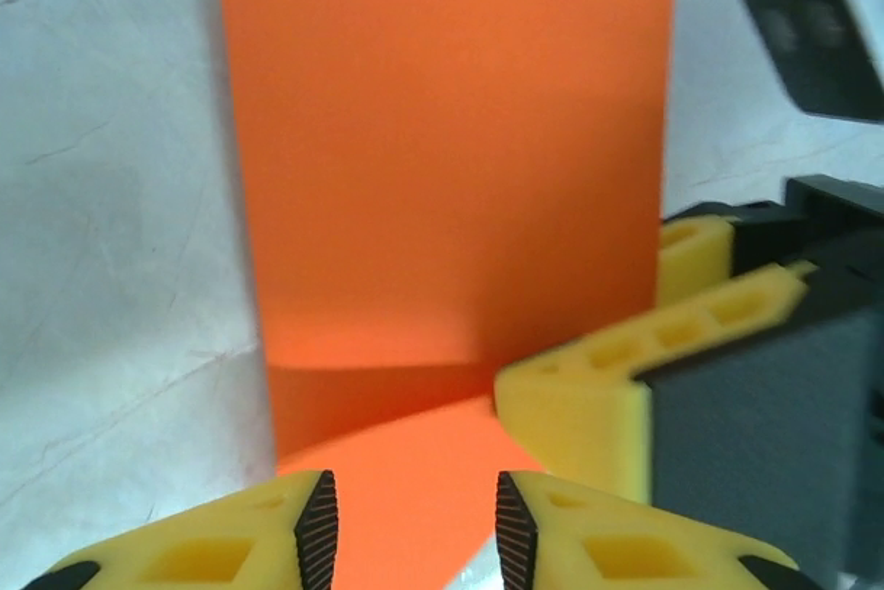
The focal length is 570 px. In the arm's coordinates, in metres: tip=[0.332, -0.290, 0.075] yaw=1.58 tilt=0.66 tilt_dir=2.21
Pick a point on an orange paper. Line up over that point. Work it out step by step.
Orange paper: at (417, 474)
Spot straight below the gripper: (300, 417)
Gap right in the image ≈ 0.026 m
Gap up in the image ≈ -0.016 m
Image right, in the arm's axes = (cos(yaw), sin(yaw)) = (cos(1.58), sin(1.58)) = (-0.009, 1.000)
Image up, in the arm's axes = (-sin(yaw), cos(yaw)) = (-1.000, -0.009)
Move = gap right × image right + gap up × image up = 0.026 × (-0.009, 1.000) + (-0.016) × (-1.000, -0.009) = (0.016, 0.026) m
Goal = tip + move = (0.332, -0.290) + (0.016, 0.026) = (0.348, -0.264) m
Distance to move = √(0.016² + 0.026²) = 0.031 m
Lined up to begin with (within 0.02 m)? 0.031 ≥ 0.02, so no
